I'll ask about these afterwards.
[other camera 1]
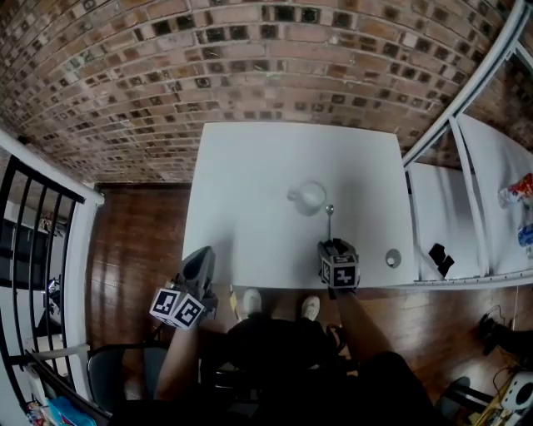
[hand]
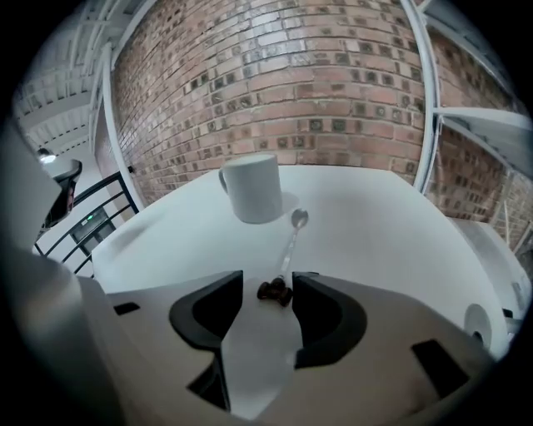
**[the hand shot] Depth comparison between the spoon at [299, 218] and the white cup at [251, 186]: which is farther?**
The spoon is further.

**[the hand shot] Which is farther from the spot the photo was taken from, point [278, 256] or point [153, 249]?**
That's point [153, 249].

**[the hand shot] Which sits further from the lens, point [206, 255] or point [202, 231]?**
It's point [202, 231].

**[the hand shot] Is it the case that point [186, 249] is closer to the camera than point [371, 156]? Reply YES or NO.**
YES

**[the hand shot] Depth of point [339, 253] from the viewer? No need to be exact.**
The camera is 131mm from point [339, 253].

